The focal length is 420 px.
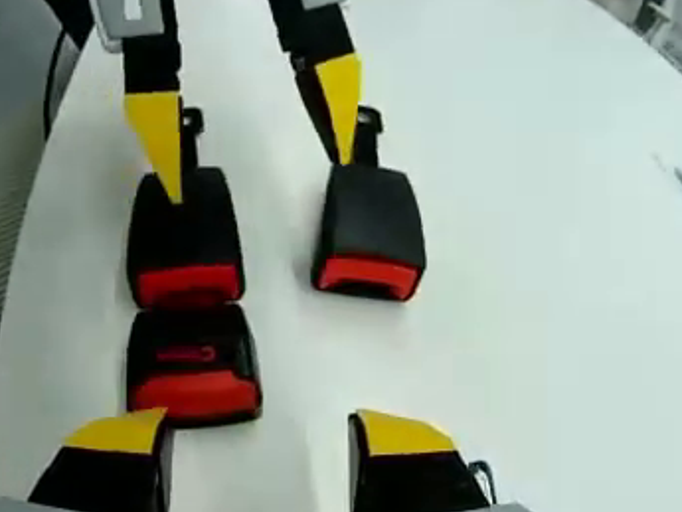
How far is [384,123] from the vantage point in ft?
1.00

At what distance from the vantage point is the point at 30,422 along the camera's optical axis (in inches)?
5.36

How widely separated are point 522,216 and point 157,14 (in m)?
0.25

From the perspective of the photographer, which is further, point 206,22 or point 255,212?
point 206,22

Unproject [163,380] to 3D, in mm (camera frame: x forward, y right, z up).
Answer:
(138, -62, -47)

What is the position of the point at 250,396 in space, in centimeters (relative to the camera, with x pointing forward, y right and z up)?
(15.0, -3.2, -5.4)

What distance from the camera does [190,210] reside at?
0.18 m

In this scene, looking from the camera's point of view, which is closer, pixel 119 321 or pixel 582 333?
pixel 119 321

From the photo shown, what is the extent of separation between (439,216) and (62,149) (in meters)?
0.25

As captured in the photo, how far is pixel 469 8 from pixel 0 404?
696 millimetres

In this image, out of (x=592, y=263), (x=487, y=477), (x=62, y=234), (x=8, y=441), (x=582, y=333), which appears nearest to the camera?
(x=8, y=441)

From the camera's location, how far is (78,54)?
31.4 cm

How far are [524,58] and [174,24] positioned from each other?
46.9 cm

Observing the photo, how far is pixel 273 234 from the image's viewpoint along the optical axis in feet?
0.74

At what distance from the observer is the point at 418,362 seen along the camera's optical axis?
0.20 metres

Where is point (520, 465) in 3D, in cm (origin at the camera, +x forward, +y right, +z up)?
(17.6, 9.3, -10.2)

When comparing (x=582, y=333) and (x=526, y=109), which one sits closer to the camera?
(x=582, y=333)

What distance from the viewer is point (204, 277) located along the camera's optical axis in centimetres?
17.2

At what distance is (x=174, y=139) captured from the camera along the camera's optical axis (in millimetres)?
152

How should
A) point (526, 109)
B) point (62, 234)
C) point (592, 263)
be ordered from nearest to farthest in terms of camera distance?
point (62, 234), point (592, 263), point (526, 109)

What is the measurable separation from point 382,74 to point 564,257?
221 mm

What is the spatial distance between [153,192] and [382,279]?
118mm

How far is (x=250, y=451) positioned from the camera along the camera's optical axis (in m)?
0.16
